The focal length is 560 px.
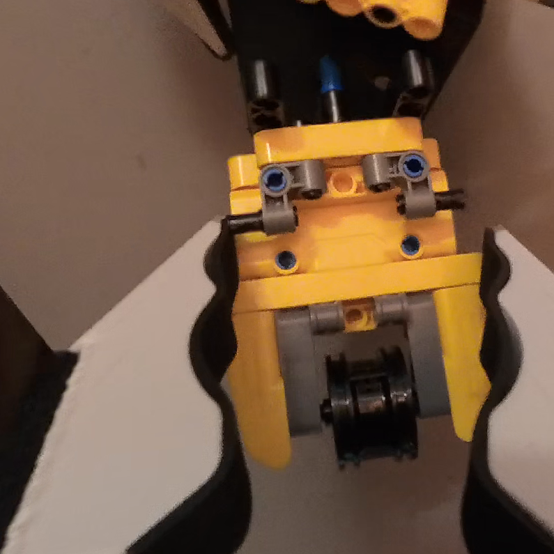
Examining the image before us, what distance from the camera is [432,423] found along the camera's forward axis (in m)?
0.26

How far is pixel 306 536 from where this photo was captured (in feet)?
0.99

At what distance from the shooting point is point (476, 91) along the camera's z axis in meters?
0.21

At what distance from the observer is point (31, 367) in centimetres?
32.0

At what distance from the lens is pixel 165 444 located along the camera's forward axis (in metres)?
0.08

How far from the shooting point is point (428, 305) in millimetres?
139

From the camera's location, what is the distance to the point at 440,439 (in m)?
0.26

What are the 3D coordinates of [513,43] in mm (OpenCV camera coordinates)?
(90, -88, 199)

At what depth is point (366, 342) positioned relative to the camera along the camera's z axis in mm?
205

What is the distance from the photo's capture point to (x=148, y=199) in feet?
0.86

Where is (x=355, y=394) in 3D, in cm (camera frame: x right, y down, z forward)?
(2.1, 3.0, 14.0)
